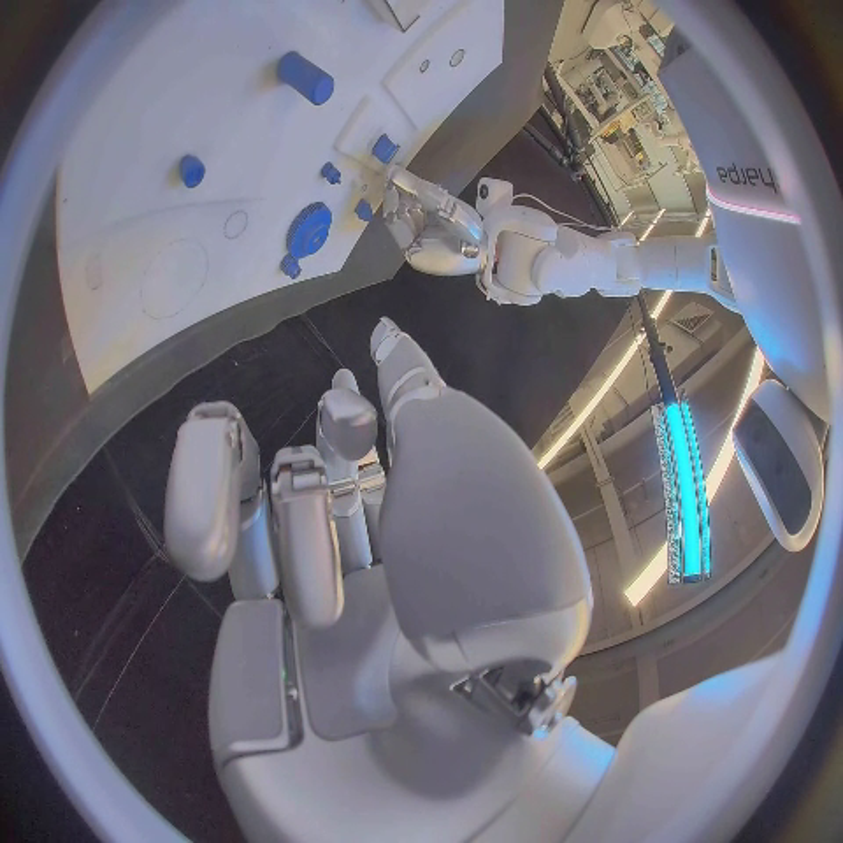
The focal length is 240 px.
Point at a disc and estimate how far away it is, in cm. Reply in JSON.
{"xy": [309, 230], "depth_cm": 21.5}
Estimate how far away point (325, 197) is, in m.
0.21
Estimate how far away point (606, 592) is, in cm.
183.7
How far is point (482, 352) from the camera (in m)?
1.15
